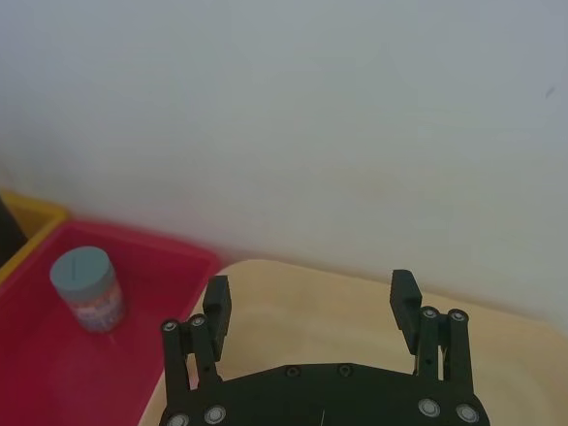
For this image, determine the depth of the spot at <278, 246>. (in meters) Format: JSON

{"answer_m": 0.384}

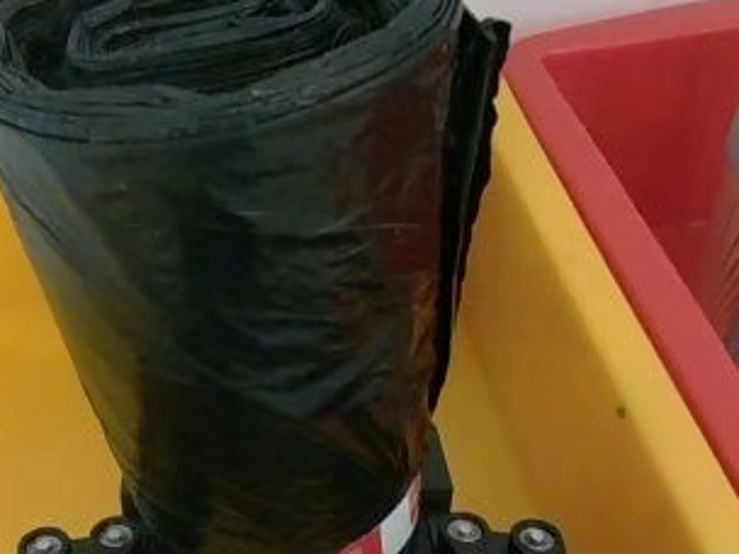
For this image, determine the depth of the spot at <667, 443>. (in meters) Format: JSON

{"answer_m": 0.168}

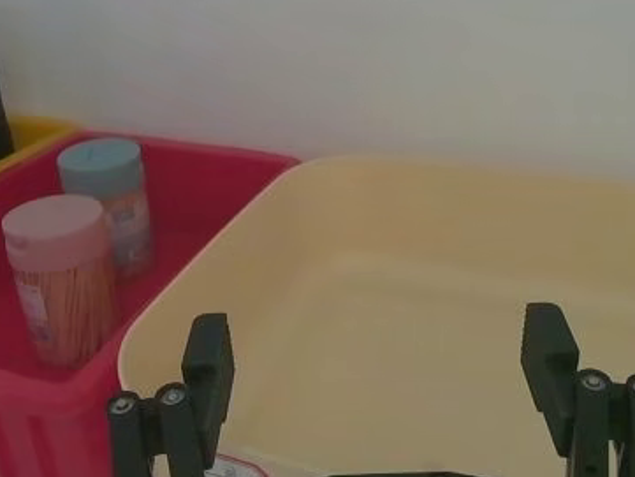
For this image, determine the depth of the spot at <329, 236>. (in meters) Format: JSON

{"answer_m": 0.451}

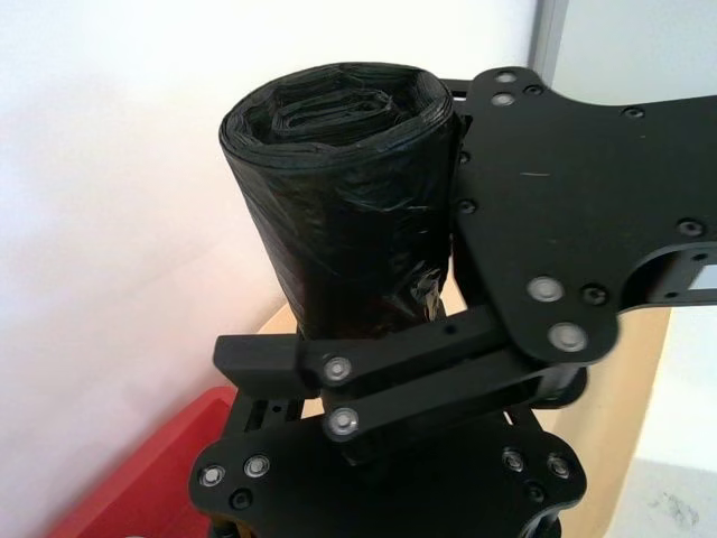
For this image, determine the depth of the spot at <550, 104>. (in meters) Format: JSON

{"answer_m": 0.105}

